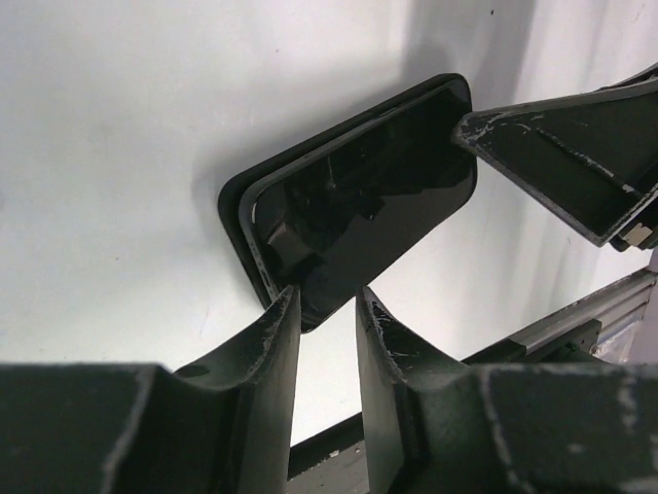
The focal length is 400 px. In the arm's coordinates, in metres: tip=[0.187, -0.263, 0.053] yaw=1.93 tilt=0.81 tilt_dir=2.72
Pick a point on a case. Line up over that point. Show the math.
Case: at (233, 210)
Spot straight below the gripper: (287, 273)
Error right in the image ≈ -0.016 m
Error up in the image ≈ 0.028 m
Image right, in the arm's axes = (cos(yaw), sin(yaw)) = (cos(1.93), sin(1.93)) = (-0.352, 0.936)
Image up, in the arm's axes = (-sin(yaw), cos(yaw)) = (-0.936, -0.352)
Move = error right * image right + error up * image up = -0.016 * (-0.352, 0.936) + 0.028 * (-0.936, -0.352) = (-0.021, -0.025) m
Goal = tip + move = (0.187, -0.263) + (-0.021, -0.025) = (0.166, -0.288) m
Distance to move = sqrt((-0.021)^2 + (-0.025)^2) = 0.033 m
Lined up before moving (within 0.02 m)? 0.033 >= 0.02, so no
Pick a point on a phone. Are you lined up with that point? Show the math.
Phone: at (360, 206)
Spot straight below the gripper: (287, 273)
Error right in the image ≈ 0.042 m
Error up in the image ≈ 0.023 m
Image right, in the arm's axes = (cos(yaw), sin(yaw)) = (cos(1.93), sin(1.93)) = (-0.352, 0.936)
Image up, in the arm's axes = (-sin(yaw), cos(yaw)) = (-0.936, -0.352)
Move = error right * image right + error up * image up = 0.042 * (-0.352, 0.936) + 0.023 * (-0.936, -0.352) = (-0.036, 0.031) m
Goal = tip + move = (0.187, -0.263) + (-0.036, 0.031) = (0.151, -0.232) m
Distance to move = sqrt((-0.036)^2 + 0.031^2) = 0.048 m
Lined up (within 0.02 m)? 0.048 >= 0.02, so no
